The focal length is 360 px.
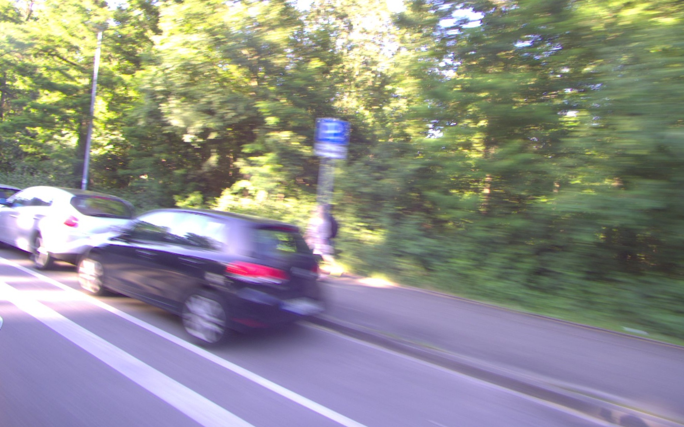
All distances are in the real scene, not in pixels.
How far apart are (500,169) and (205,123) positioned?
947 cm

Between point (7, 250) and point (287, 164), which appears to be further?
point (287, 164)

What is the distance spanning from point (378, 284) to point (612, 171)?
18.9 ft

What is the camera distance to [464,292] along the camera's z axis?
838cm

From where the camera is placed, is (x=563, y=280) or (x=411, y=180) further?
(x=411, y=180)

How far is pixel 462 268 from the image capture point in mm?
9270

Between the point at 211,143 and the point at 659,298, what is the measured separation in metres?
13.6

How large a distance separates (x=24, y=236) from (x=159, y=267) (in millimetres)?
4386

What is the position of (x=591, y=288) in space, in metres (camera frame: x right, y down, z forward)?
(5.46, 1.58, 7.90)

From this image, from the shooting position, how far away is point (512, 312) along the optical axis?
717 cm

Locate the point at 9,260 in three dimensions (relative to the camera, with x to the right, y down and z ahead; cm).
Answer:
(-649, 88, 711)

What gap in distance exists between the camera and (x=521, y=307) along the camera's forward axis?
7.39m

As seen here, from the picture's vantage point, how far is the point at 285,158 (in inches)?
488

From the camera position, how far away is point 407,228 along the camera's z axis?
10.8m

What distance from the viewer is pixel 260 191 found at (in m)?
14.4

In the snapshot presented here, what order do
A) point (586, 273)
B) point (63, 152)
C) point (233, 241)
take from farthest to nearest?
point (63, 152)
point (586, 273)
point (233, 241)

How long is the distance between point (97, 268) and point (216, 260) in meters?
2.47

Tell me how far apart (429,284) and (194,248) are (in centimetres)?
603

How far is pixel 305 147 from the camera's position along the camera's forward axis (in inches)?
501

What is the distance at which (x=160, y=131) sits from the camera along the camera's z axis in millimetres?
16222

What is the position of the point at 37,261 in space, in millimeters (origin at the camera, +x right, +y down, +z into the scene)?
(-5483, 830, 6553)

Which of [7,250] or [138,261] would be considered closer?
[138,261]

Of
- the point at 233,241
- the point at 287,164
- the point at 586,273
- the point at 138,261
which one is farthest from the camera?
the point at 287,164
